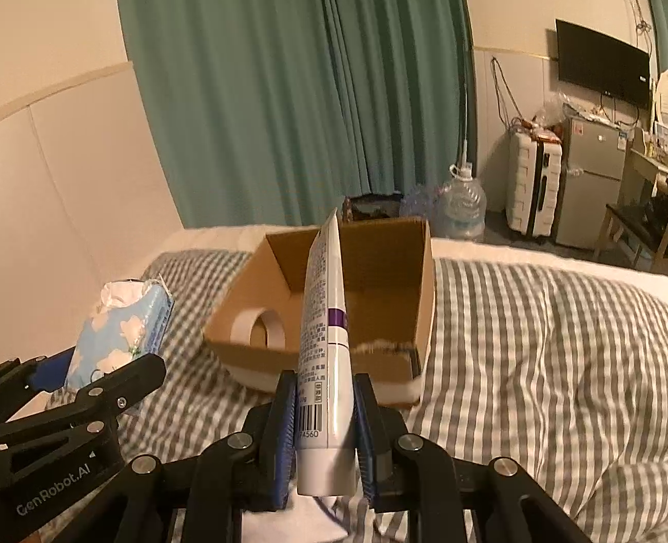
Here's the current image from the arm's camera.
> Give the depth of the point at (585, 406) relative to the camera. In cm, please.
25.7 cm
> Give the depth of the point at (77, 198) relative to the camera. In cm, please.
55.4 cm
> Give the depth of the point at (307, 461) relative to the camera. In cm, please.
8.4 cm
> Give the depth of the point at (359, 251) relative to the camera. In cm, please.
43.4 cm
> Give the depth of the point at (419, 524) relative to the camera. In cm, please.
4.6 cm
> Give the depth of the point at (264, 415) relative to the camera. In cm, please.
8.8 cm
